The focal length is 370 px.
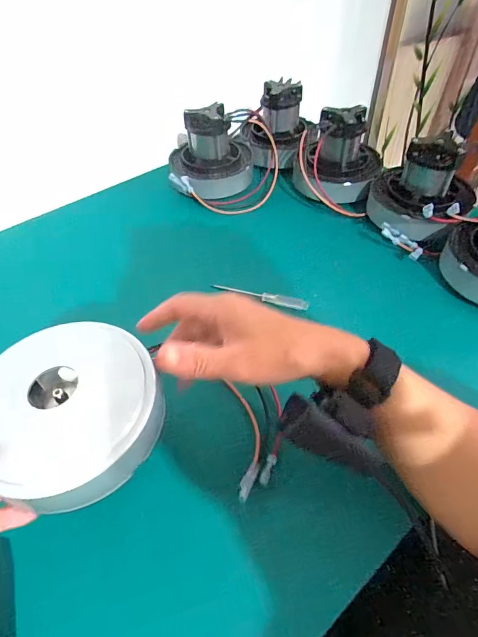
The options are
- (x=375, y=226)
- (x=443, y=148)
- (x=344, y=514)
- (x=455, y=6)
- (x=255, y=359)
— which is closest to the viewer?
(x=255, y=359)

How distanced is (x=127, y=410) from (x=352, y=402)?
0.15 m

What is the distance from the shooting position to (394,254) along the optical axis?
0.48 m

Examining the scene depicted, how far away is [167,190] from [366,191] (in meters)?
0.33

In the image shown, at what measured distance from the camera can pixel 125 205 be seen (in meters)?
0.63

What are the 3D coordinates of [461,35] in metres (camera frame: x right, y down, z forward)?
(0.517, -0.659, 0.862)

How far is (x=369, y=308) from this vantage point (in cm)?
52.0

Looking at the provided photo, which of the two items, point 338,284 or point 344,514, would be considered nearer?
point 344,514

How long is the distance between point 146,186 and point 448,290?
49.0 cm

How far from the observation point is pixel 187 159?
22.27 inches

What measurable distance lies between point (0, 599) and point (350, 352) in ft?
0.96

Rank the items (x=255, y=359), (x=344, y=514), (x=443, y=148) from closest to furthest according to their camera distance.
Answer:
(x=255, y=359), (x=344, y=514), (x=443, y=148)

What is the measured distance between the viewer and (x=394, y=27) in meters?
0.80

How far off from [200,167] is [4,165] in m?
0.52

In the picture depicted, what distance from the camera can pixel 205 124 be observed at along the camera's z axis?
522mm

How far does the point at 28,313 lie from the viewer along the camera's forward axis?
522 mm

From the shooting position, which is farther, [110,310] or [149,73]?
[149,73]

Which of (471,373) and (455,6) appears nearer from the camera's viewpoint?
(471,373)

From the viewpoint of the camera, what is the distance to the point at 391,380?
247mm

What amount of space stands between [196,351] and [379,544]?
0.636ft

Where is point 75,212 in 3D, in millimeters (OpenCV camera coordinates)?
(-267, -172, 603)

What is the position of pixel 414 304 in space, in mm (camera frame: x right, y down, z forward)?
(224, -18, 472)

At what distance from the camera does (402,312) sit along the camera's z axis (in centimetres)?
48.8
